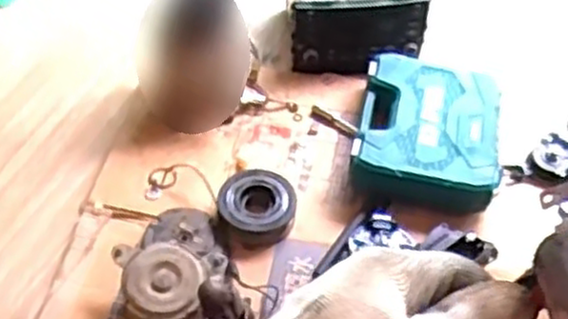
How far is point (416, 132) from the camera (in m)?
1.057
